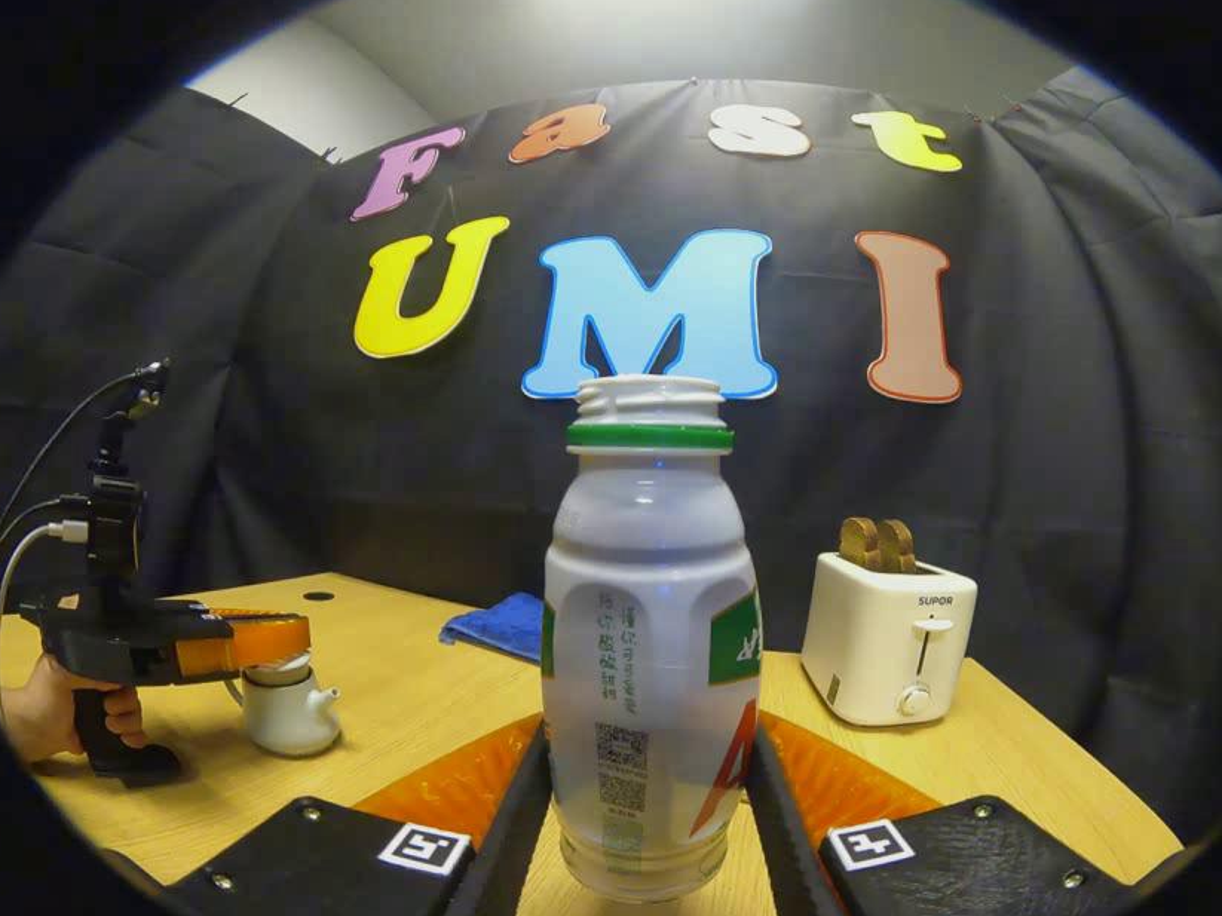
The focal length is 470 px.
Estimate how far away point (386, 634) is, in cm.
55.3
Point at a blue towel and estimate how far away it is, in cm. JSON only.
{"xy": [505, 627], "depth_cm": 55.3}
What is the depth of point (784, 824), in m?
0.08
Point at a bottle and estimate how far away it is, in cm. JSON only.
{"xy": [651, 594], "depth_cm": 9.2}
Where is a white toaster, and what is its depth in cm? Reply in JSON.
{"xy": [888, 619], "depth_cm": 36.1}
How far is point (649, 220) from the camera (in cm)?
60.0
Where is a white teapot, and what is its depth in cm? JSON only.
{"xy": [288, 705], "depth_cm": 23.9}
